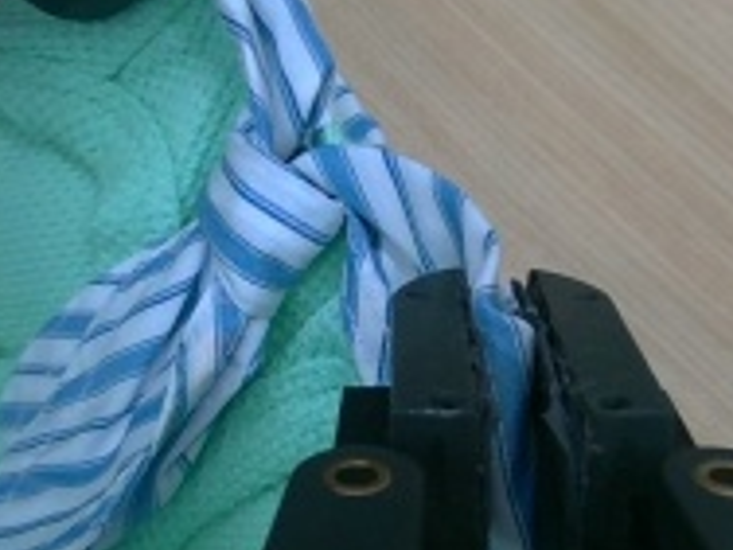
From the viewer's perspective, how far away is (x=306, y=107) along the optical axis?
4.59 inches

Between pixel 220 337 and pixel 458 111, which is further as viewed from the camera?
pixel 458 111

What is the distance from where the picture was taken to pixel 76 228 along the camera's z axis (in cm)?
12.3

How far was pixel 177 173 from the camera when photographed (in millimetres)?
125

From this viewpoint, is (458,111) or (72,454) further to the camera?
(458,111)

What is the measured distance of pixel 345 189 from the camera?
10.0 centimetres

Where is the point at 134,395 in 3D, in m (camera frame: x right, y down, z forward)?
(-0.028, 0.015, 0.105)

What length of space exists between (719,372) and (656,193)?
0.042m

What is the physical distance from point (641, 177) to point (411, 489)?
0.450ft

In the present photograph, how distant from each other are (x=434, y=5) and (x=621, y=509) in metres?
0.160

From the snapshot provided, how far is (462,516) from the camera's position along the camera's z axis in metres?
0.074

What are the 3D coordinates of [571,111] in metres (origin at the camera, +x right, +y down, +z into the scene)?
(0.047, -0.038, 0.192)

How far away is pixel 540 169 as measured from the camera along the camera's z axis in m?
0.186

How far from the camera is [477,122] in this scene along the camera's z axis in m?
0.192

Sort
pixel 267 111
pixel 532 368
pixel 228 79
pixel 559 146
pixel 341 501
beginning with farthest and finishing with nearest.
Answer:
pixel 559 146, pixel 228 79, pixel 267 111, pixel 532 368, pixel 341 501

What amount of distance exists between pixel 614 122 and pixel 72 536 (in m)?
0.141

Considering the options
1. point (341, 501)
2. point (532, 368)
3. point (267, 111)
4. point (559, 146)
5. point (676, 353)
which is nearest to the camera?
point (341, 501)

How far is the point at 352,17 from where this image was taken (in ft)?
0.676

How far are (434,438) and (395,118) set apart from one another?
130mm

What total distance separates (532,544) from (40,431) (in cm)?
6.0

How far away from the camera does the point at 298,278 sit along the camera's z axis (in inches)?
4.29

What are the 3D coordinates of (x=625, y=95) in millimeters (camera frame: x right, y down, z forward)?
(60, -42, 193)

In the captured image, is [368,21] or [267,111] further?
[368,21]
